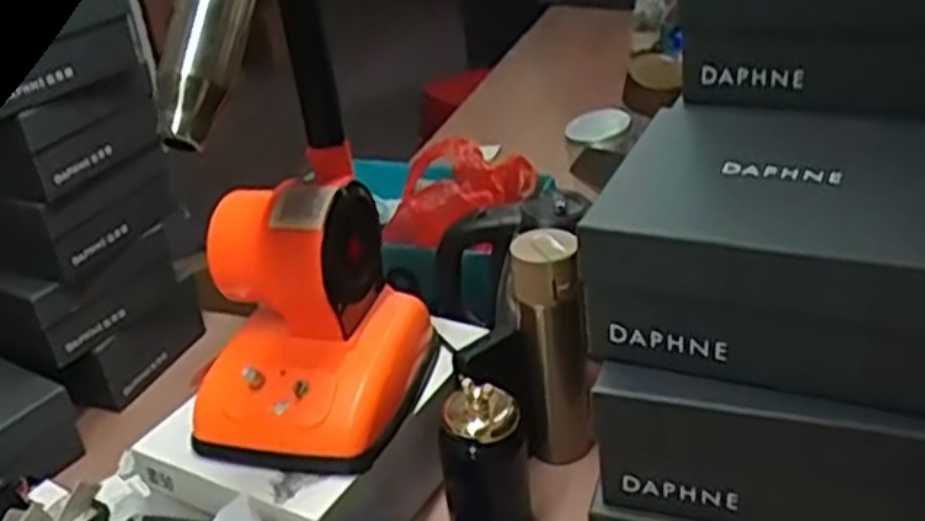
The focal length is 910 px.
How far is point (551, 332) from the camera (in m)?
0.853
